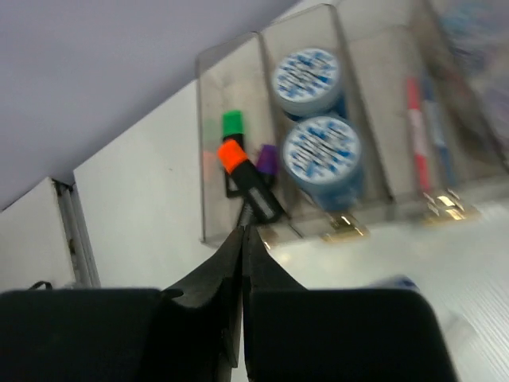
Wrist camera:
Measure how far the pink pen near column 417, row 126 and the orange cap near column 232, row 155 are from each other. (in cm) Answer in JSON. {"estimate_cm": 18.0}
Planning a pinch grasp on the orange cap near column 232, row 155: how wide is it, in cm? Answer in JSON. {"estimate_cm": 2.5}
